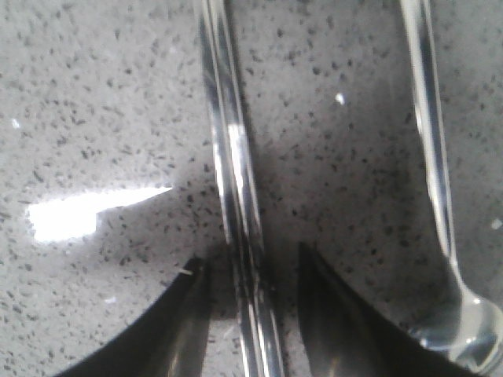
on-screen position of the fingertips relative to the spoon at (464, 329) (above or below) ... Above.
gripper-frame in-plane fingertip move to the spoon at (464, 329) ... 3 in to the right, 1 in down.
